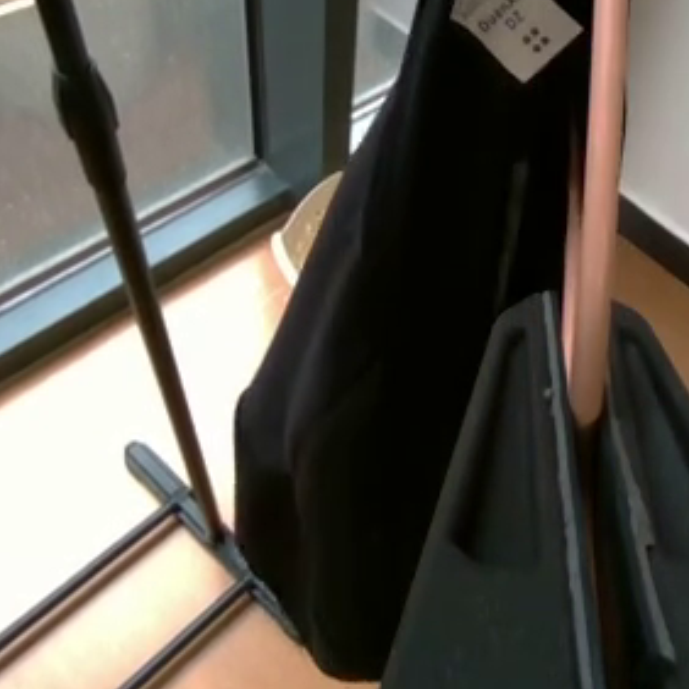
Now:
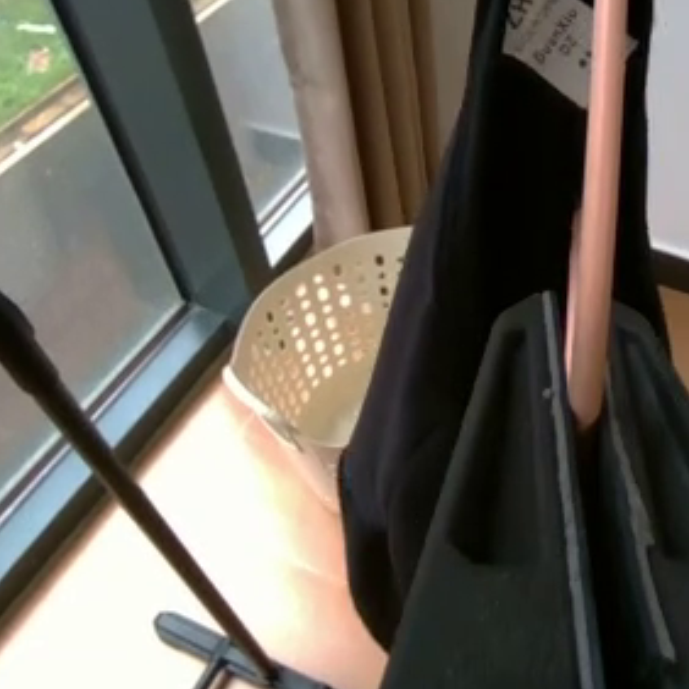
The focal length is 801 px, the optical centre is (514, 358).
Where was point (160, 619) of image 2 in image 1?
[132, 447]
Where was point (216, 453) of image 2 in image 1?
[237, 309]
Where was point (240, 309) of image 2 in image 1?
[307, 183]
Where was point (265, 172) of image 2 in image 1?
[375, 61]
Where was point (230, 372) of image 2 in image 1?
[279, 239]
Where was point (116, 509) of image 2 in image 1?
[131, 325]
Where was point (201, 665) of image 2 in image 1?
[156, 504]
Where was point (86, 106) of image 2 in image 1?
out of view
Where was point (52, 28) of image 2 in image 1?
out of view
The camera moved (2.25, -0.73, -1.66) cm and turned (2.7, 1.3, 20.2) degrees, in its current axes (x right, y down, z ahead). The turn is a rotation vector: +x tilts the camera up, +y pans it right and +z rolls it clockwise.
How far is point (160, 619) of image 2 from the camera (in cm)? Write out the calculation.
In image 1: (132, 447)
Lens distortion: small
Corrected for the turn = (132, 447) rotated by (-2.7, -1.3, -20.2) degrees = (168, 619)
Shift in x = 168 - 160 = 8 px, too small to triangulate
Depth by eye ≈ 116.3 cm
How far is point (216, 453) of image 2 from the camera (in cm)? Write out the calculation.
In image 1: (237, 309)
Lens distortion: small
Corrected for the turn = (237, 309) rotated by (-2.7, -1.3, -20.2) degrees = (223, 448)
Shift in x = 223 - 216 = 7 px, too small to triangulate
Depth by eye ≈ 139.5 cm
